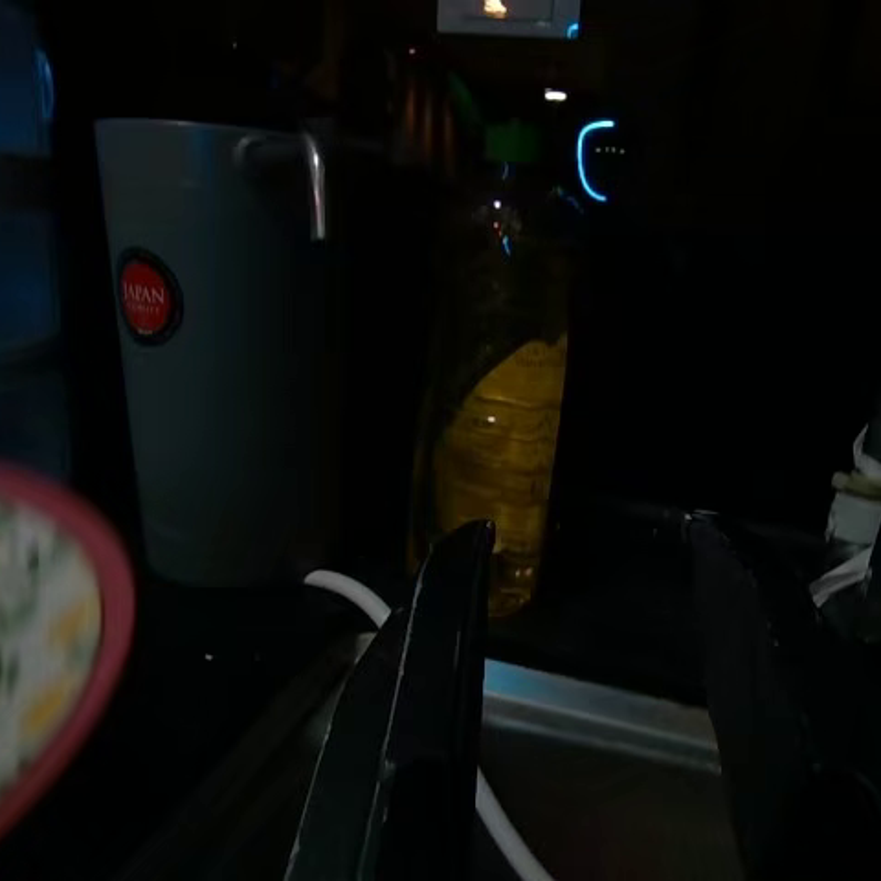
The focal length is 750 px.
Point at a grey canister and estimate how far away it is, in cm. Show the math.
Location: (213, 210)
Opposite edges: (208, 126), (246, 583)
Apparent span = sqrt((246 - 208)^2 + (583 - 126)^2) = 459 px
Physical span ≈ 23.2 cm
Depth = focal length * physical span / apparent span = 750 * 23.2 / 459 = 37.9 cm
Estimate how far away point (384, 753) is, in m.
0.07
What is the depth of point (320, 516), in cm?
42.1
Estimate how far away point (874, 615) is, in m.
0.35
